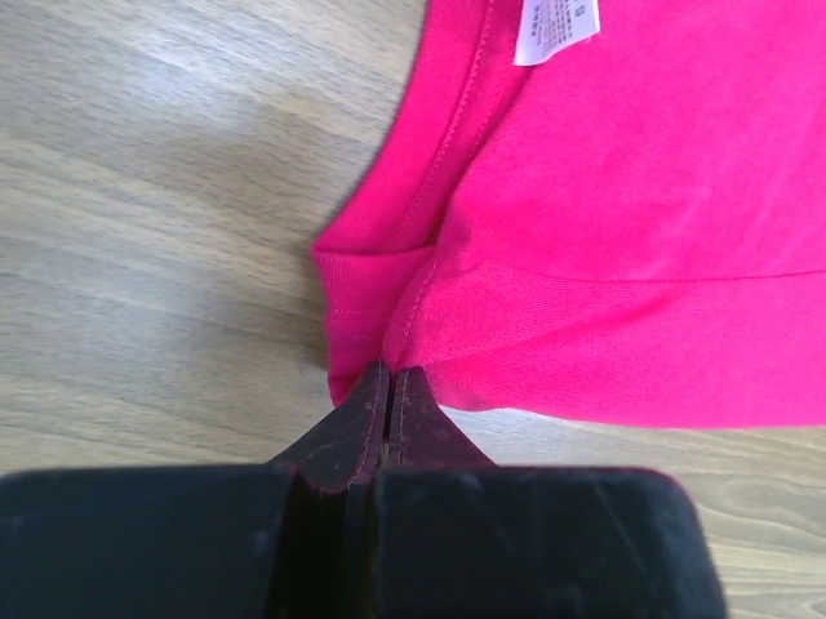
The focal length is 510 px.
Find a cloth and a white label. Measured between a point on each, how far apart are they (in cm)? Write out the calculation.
Cloth: pixel (581, 235), depth: about 16.6 cm
White label: pixel (555, 25), depth: about 13.8 cm
Offset across the image: about 5.6 cm
Depth offset = 16.6 - 13.8 = 2.8 cm
Total distance = sqrt(offset across the image^2 + depth offset^2) = sqrt(5.6^2 + 2.8^2) = 6.3 cm
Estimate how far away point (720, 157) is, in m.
0.169
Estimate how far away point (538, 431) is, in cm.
20.3
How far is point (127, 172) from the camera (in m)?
0.135
